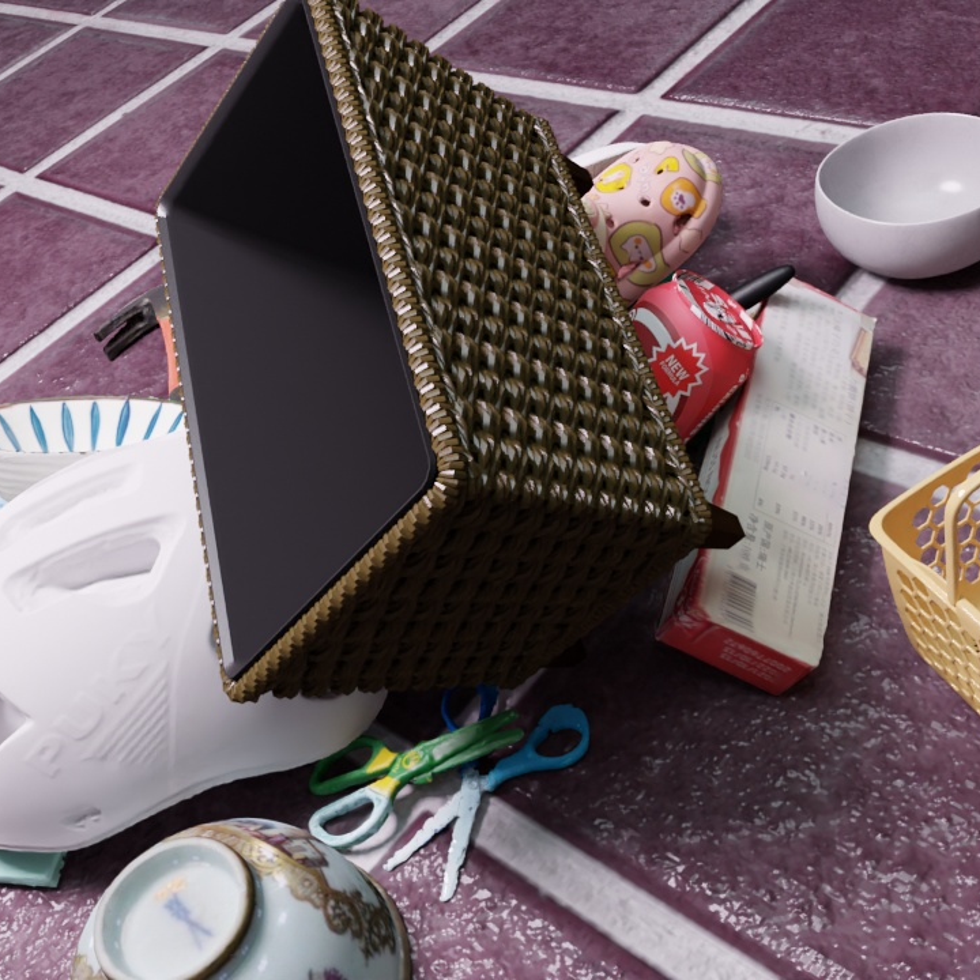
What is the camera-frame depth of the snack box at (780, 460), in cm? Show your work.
Opposite edges: (832, 295), (730, 675)
Physical size across the view ≈ 22.2 cm
Size in the image = sqrt((832 - 730)^2 + (675 - 295)^2) = 393 px
Focal length ≈ 1250 px
Depth = focal length * physical size / size in the image = 1250 * 22.2 / 393 = 70.6 cm
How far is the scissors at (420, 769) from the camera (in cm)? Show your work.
Opposite edges: (315, 837), (510, 710)
Physical size across the view ≈ 12.0 cm
Size in the image = sqrt((510 - 315)^2 + (837 - 710)^2) = 233 px
Depth = focal length * physical size / size in the image = 1250 * 12.0 / 233 = 64.4 cm
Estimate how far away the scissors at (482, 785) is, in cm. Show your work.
Opposite edges: (590, 732), (439, 896)
Physical size across the view ≈ 11.6 cm
Size in the image = sqrt((590 - 439)^2 + (896 - 732)^2) = 223 px
Depth = focal length * physical size / size in the image = 1250 * 11.6 / 223 = 65.0 cm
